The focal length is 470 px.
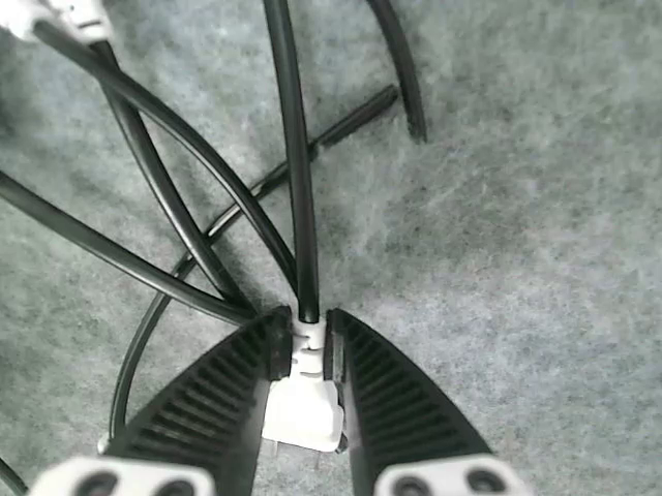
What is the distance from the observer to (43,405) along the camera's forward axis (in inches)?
6.45

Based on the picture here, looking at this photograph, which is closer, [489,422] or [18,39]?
[18,39]

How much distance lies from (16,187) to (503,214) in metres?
0.124

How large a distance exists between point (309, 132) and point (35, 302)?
0.330 ft

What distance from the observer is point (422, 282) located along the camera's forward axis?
13.3cm

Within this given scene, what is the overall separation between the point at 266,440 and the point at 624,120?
14.3cm

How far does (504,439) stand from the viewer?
0.510 ft

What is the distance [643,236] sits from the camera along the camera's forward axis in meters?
0.123

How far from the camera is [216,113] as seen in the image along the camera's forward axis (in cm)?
11.8

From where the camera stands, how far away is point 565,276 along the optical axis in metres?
0.129

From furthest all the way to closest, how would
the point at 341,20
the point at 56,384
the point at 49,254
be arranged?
the point at 56,384
the point at 49,254
the point at 341,20

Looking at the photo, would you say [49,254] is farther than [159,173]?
Yes

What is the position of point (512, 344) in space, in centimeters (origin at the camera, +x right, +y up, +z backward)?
(5.5, -3.0, -14.0)

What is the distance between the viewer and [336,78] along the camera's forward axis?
0.112 metres

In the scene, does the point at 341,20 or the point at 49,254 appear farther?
the point at 49,254

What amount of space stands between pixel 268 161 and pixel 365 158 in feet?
0.083

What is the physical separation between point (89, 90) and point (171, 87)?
0.068 ft

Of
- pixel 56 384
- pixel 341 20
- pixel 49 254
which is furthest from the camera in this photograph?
pixel 56 384

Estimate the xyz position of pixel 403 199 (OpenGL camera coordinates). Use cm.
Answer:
(2.1, 1.1, -12.3)

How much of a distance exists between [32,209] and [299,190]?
0.068 meters

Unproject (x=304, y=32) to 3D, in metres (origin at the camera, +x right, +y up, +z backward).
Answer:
(-0.005, 0.049, -0.109)

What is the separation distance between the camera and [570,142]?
0.115 meters

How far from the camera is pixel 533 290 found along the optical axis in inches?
5.19
